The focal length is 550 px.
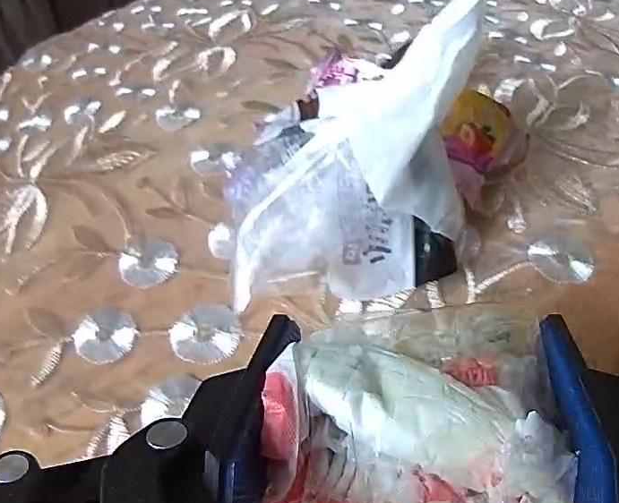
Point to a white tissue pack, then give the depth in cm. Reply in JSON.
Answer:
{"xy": [402, 119], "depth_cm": 15.2}

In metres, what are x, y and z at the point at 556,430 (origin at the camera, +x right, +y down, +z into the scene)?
(0.042, 0.033, 0.086)

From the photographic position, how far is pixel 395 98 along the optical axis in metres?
0.150

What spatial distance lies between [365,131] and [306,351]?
7.8 centimetres

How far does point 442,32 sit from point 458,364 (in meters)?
0.096

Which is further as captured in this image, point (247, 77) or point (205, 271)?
point (247, 77)

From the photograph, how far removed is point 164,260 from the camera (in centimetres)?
21.1

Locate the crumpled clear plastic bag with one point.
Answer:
[411,432]

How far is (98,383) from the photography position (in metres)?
0.175

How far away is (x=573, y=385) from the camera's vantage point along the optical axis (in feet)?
0.283

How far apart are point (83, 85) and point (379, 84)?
0.238 meters

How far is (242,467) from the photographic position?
8.0cm

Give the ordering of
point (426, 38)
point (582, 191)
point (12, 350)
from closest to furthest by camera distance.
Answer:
point (426, 38) → point (12, 350) → point (582, 191)

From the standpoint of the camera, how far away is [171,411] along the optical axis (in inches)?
6.52

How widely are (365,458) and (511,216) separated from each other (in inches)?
5.72

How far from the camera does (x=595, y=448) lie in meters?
0.073

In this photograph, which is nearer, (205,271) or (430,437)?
(430,437)

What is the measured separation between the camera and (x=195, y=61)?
12.60 inches

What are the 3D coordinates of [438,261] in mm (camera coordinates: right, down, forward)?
(43, 4, 183)
